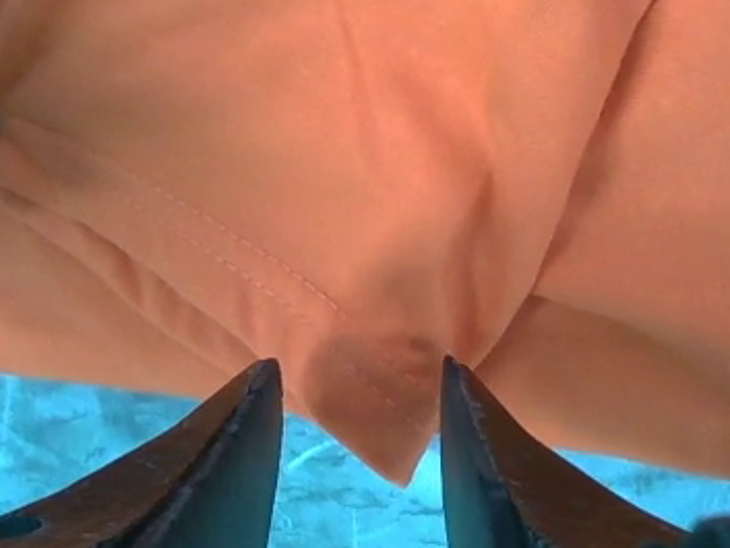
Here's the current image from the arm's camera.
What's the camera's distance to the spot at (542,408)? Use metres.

0.161 m

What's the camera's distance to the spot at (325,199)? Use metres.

0.156 m

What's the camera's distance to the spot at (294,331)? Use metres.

0.167 m

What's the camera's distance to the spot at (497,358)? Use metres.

0.161 m

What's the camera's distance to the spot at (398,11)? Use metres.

0.141 m

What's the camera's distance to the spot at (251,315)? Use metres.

0.173 m

